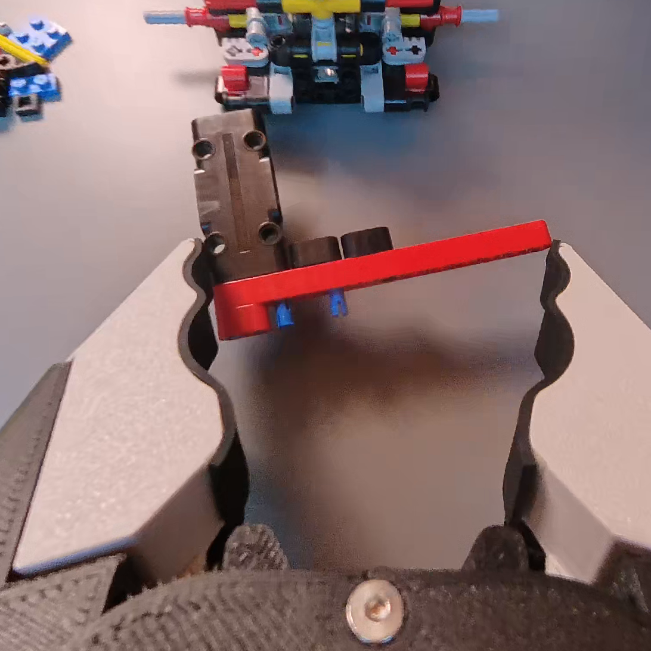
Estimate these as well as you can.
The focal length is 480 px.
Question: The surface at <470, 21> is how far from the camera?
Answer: About 17.4 cm.

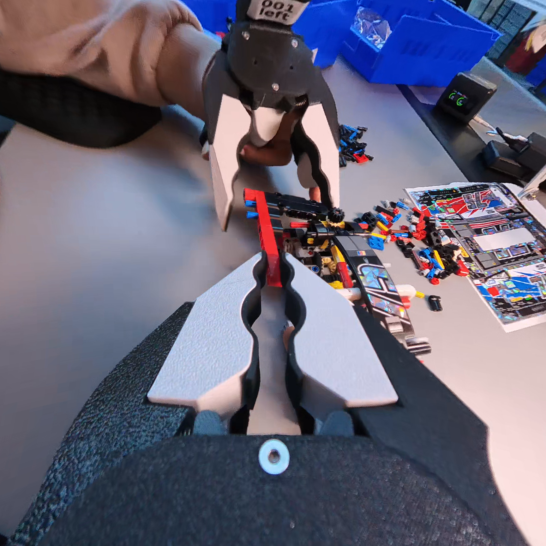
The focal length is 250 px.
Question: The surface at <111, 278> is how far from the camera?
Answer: About 20.1 cm.

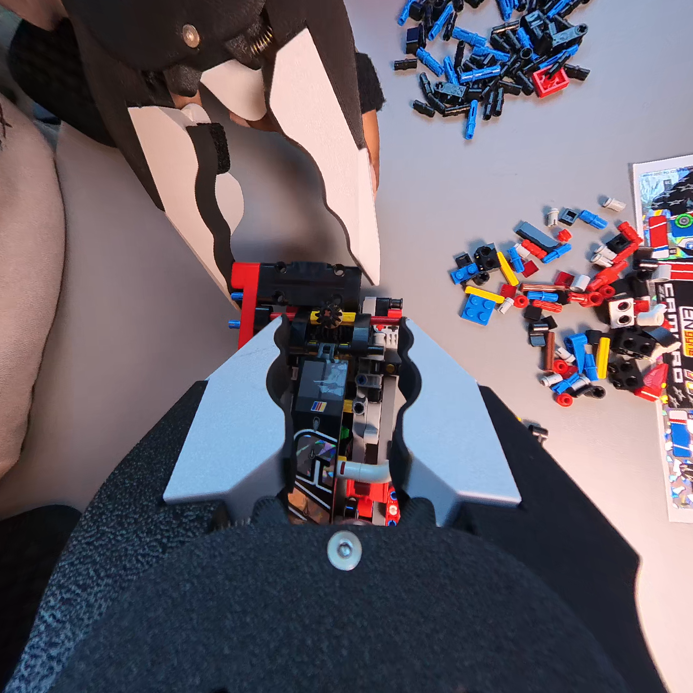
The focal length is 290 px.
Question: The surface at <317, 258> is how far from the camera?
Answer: About 20.9 cm.

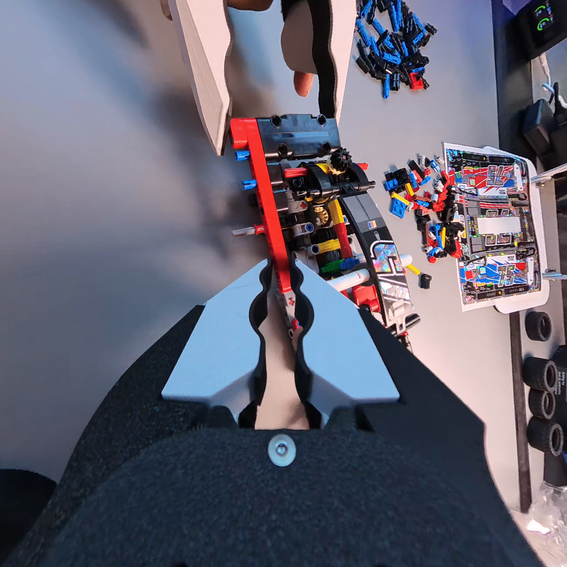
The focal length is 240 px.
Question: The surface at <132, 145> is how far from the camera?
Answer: About 15.1 cm.

